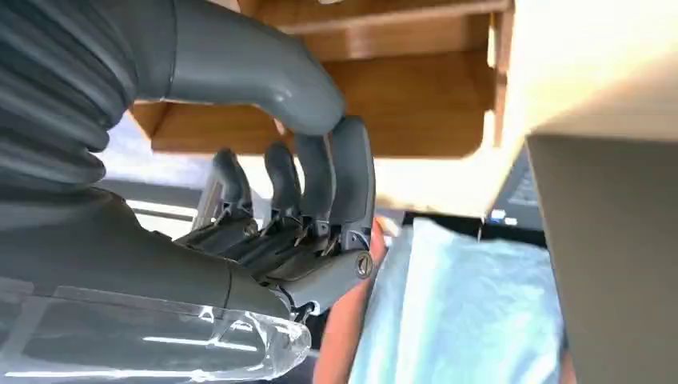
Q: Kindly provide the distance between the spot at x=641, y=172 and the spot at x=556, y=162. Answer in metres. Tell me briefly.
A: The spot at x=641, y=172 and the spot at x=556, y=162 are 0.061 metres apart.
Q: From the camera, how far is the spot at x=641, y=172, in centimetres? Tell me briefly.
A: The estimated depth of the spot at x=641, y=172 from the camera is 27.8 centimetres.
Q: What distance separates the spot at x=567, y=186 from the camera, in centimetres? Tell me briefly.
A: Measured from the camera, the spot at x=567, y=186 is 27.3 centimetres away.
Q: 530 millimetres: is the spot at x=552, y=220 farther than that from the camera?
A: nope
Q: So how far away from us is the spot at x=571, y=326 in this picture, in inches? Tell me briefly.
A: Measured from the camera, the spot at x=571, y=326 is 7.3 inches away.
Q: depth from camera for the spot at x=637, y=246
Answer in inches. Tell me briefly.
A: The spot at x=637, y=246 appears at a camera distance of 8.7 inches.
